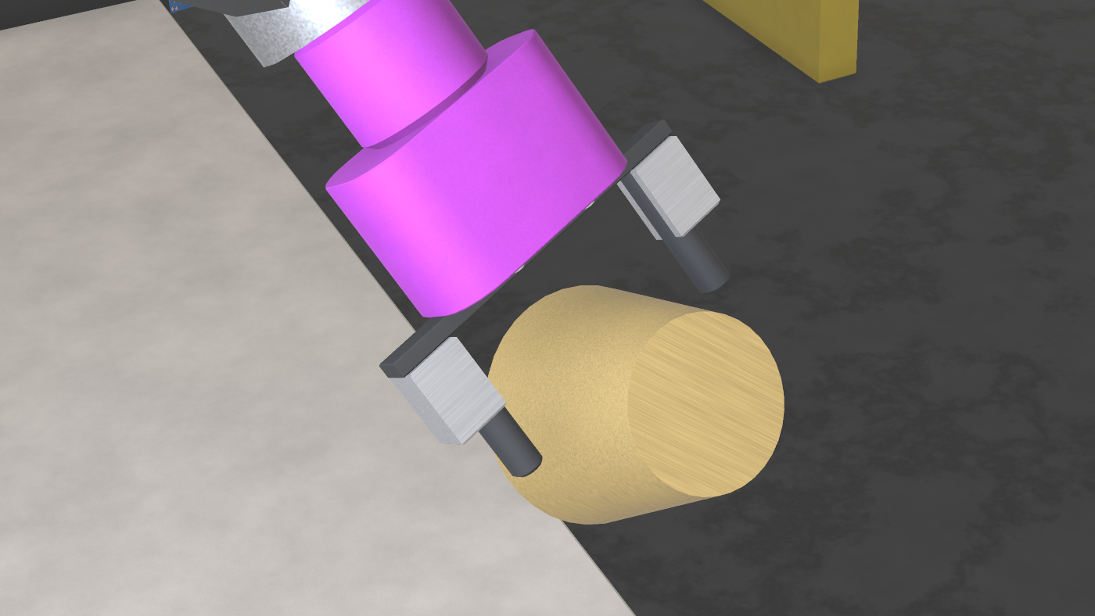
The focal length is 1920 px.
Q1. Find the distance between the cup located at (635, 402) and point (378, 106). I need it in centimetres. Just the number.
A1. 12.5

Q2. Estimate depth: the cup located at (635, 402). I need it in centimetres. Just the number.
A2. 61.6

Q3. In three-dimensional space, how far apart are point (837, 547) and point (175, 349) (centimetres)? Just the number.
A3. 114.8

